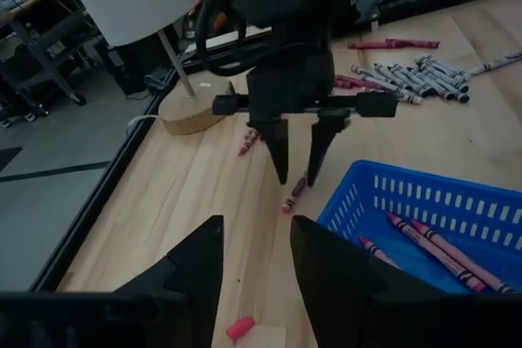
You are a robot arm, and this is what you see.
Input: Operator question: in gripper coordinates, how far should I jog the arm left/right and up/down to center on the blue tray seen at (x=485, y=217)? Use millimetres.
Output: 179 millimeters to the right / 53 millimeters down
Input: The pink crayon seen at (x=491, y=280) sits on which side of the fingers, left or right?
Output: right
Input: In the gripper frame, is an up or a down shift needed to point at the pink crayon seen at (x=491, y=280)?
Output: down
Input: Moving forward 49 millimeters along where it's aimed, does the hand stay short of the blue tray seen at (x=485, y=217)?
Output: yes
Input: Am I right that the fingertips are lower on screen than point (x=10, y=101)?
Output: yes
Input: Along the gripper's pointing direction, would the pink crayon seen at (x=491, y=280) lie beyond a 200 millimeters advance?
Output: no
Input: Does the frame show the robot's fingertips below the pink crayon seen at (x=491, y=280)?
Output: no
